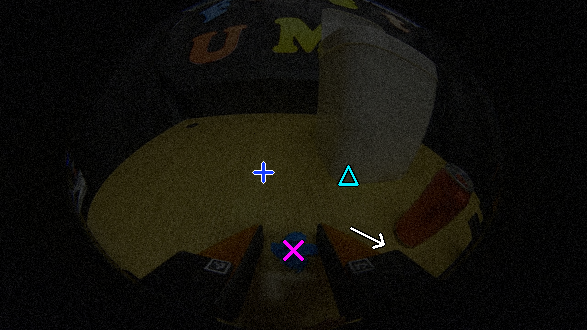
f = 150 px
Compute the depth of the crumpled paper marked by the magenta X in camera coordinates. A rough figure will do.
That's 12cm.

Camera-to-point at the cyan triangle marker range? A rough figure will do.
Estimated at 21cm.

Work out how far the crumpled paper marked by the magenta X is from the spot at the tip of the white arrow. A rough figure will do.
Straight line: 11cm.

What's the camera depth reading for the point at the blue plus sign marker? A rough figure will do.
Its depth is about 24cm.

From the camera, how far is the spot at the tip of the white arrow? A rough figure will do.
It's about 13cm away.

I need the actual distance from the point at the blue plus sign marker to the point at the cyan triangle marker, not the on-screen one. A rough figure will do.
Roughly 14cm.

